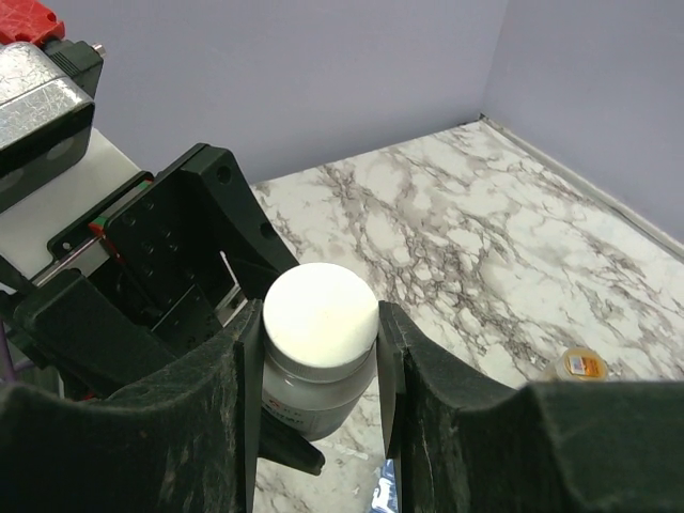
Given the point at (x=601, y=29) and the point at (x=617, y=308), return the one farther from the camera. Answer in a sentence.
That's the point at (x=601, y=29).
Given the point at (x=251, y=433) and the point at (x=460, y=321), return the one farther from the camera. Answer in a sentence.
That's the point at (x=460, y=321).
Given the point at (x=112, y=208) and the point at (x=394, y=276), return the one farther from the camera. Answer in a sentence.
That's the point at (x=394, y=276).
